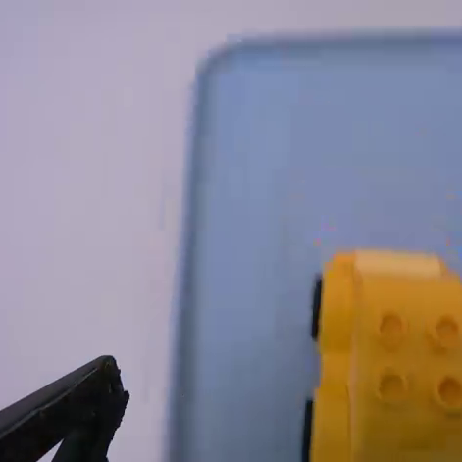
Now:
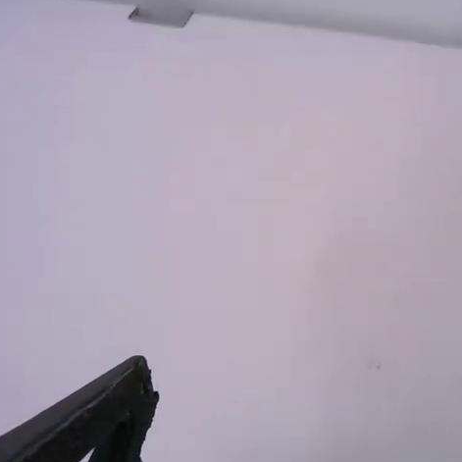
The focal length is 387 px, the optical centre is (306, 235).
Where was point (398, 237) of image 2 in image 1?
[23, 223]
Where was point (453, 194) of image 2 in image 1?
[112, 140]
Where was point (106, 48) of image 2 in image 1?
out of view
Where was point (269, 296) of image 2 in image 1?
out of view
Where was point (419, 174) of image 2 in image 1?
[71, 121]
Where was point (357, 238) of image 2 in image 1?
out of view
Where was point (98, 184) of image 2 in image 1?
out of view
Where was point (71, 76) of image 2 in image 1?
out of view
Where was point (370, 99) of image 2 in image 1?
[24, 27]
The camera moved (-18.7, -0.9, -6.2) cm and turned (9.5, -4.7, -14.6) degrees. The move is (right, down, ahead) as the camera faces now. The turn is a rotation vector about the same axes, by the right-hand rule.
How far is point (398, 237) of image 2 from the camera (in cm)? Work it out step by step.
Match in image 1: (23, 223)
Lens distortion: small
With the camera's turn undone = (23, 223) rotated by (-9.5, 4.7, 14.6) degrees = (74, 222)
Shift in x = 74 - 398 = -324 px
Pixels from centre = 74 - 306 = -232 px
Depth = (focal length * move right - pixels from centre * move ahead) / shift = (387 * (-18.7) - (-232) * (-6.2)) / (-324) = (-7236.9 - 1438.4) / (-324) = -8675.3 / (-324) = 26.8 cm
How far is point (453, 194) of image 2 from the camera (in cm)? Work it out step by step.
Match in image 1: (112, 140)
Lens distortion: small
With the camera's turn undone = (112, 140) rotated by (-9.5, 4.7, 14.6) degrees = (176, 169)
Shift in x = 176 - 453 = -277 px
Pixels from centre = 176 - 306 = -130 px
Depth = (focal length * move right - pixels from centre * move ahead) / shift = (387 * (-18.7) - (-130) * (-6.2)) / (-277) = (-7236.9 - 806) / (-277) = -8042.9 / (-277) = 29.0 cm
